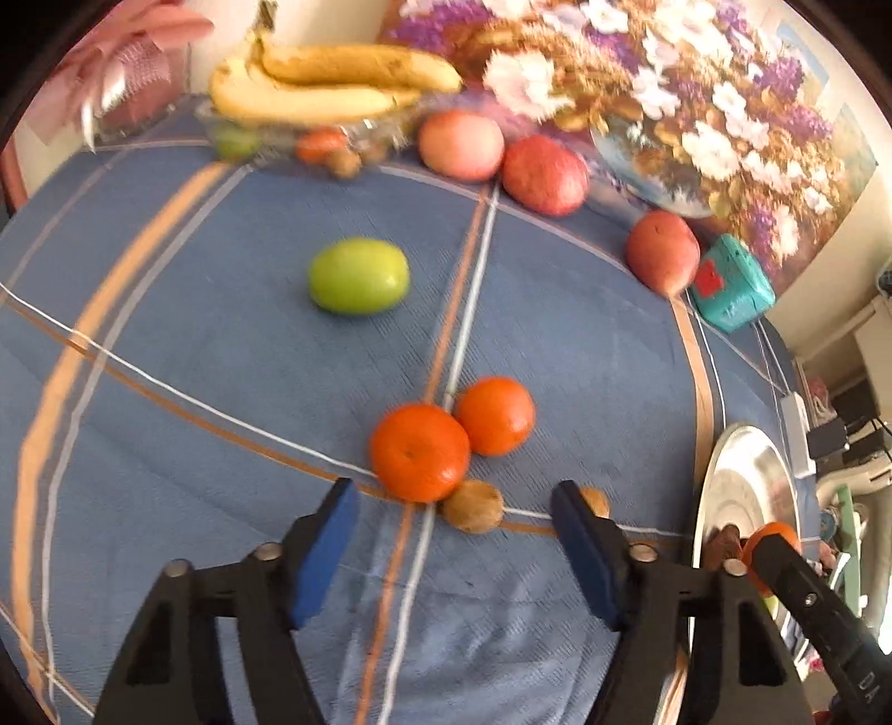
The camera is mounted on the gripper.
**Question:** Find the true width of the tangerine at (419, 449).
A. 0.8 centimetres B. 1.8 centimetres C. 3.8 centimetres
**Answer:** C

**Question:** Using depth, how far is the teal box at (732, 290) from the tangerine at (419, 449)?
A. 53.8 centimetres B. 123.9 centimetres C. 35.4 centimetres D. 81.6 centimetres
**Answer:** C

**Question:** What is the distance between the camera and the teal box at (732, 290)?
A. 15.6 centimetres B. 25.6 centimetres
**Answer:** B

